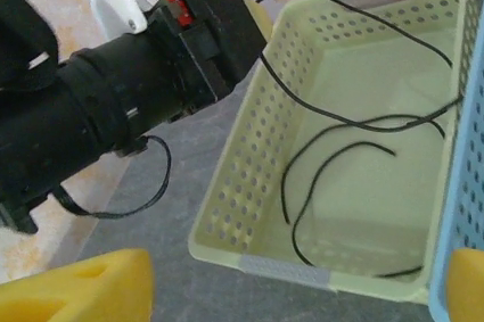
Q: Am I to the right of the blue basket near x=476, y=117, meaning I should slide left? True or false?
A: False
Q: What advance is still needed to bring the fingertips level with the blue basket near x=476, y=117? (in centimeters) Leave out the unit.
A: 20.2
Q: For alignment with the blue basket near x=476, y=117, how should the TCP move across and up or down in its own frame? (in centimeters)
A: 12.2 right, then 7.1 down
